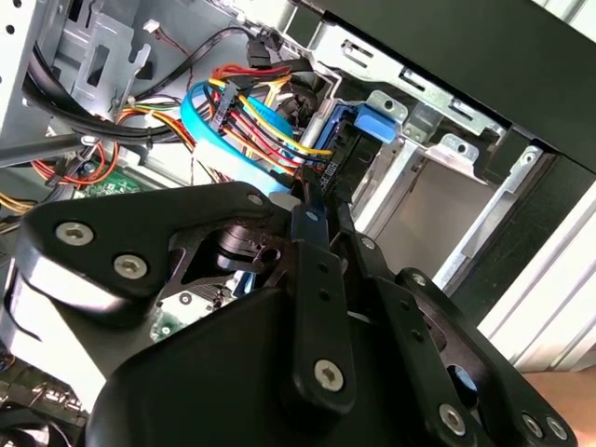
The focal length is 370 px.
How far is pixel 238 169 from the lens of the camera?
15.6 cm

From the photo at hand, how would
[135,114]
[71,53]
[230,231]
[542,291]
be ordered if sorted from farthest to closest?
[542,291], [71,53], [135,114], [230,231]

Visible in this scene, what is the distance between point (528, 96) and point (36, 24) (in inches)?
7.55

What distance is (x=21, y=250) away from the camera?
0.064m

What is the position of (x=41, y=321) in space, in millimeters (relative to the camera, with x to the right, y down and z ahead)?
(-47, 18, 67)

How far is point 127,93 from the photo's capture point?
0.248 m

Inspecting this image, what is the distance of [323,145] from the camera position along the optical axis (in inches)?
6.65

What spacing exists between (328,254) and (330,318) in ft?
0.082

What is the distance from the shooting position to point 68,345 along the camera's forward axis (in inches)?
2.51

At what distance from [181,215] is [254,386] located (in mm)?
44

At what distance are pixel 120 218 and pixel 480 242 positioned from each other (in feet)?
0.464

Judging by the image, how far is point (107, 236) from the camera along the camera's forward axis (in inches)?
2.84

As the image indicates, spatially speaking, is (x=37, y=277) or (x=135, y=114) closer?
(x=37, y=277)

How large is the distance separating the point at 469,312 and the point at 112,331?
5.79 inches

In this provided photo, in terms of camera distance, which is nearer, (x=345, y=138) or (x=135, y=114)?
(x=345, y=138)

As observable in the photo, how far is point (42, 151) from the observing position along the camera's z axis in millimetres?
241

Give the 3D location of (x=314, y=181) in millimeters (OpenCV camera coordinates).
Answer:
(7, -16, 151)

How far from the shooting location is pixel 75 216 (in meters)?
0.073

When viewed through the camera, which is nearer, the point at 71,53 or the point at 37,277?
the point at 37,277

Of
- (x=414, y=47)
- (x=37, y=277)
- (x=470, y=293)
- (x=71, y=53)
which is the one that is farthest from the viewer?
(x=71, y=53)

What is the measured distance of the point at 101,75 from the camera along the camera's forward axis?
0.247 m

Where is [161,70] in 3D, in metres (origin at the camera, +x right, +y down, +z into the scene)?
(-0.110, -0.124, 0.299)

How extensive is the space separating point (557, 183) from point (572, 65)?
0.143 feet
